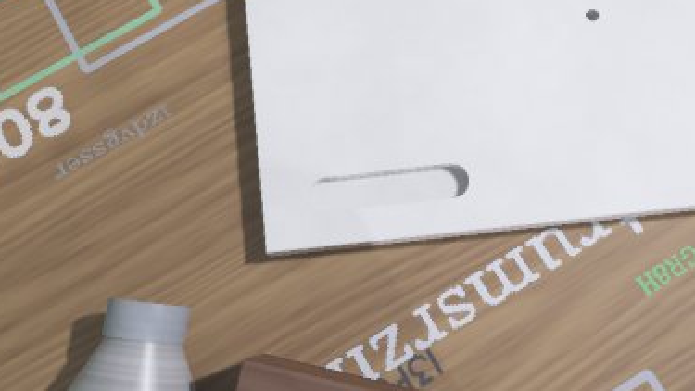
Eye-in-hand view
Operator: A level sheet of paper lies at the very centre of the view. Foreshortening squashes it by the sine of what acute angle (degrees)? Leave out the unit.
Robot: 80
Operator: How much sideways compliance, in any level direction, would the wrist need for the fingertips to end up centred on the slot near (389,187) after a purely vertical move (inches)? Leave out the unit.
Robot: 3
